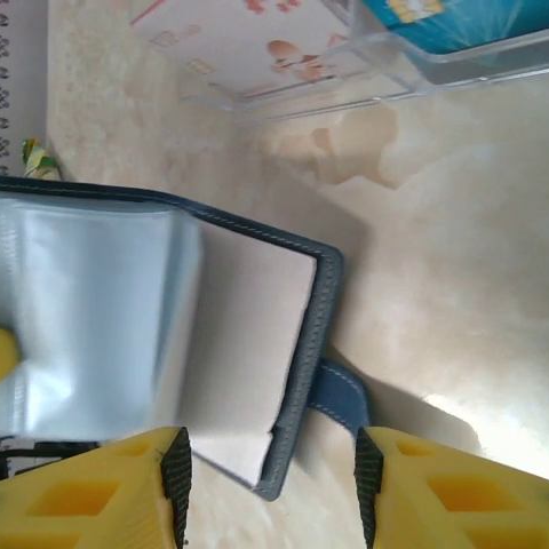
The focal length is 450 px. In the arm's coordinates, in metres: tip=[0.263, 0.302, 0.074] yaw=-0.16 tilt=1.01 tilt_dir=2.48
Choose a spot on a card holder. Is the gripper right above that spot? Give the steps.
Card holder: pixel (323, 386)
Going straight down, the gripper lands at: (450, 396)
Offset right in the picture ~ -0.050 m
Offset up in the picture ~ -0.008 m (as if seen from straight overhead; perspective puts the point's pixel above the landing spot)
Picture right, in the arm's axes = (cos(yaw), sin(yaw)) = (cos(-0.16), sin(-0.16)) = (0.987, -0.159)
Picture up, in the arm's axes = (-sin(yaw), cos(yaw)) = (0.159, 0.987)
Move = offset right * picture right + offset up * picture up = -0.050 * (0.987, -0.159) + (-0.008) * (0.159, 0.987) = (-0.051, 0.000) m
Goal = tip + move = (0.263, 0.302) + (-0.051, 0.000) = (0.212, 0.302) m
Length of the move = sqrt((-0.051)**2 + 0.000**2) = 0.051 m
Lined up (within 0.02 m)? 0.051 >= 0.02, so no
